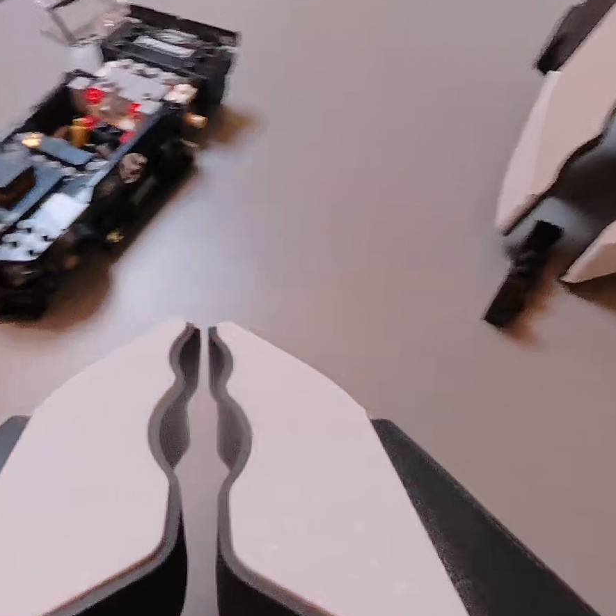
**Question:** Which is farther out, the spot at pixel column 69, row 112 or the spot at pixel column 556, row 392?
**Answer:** spot at pixel column 69, row 112

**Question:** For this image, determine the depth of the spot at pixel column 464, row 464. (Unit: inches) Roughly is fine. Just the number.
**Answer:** 7

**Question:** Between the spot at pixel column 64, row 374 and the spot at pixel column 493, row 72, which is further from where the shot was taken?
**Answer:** spot at pixel column 493, row 72

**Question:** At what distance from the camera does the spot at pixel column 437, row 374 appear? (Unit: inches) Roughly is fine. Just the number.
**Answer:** 8

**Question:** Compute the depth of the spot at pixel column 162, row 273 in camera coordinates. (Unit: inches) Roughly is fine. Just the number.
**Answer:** 9

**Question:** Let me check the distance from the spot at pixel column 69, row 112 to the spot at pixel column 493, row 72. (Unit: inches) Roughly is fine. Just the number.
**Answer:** 8

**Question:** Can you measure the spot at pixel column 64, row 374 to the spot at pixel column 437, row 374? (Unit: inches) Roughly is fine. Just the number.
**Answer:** 5

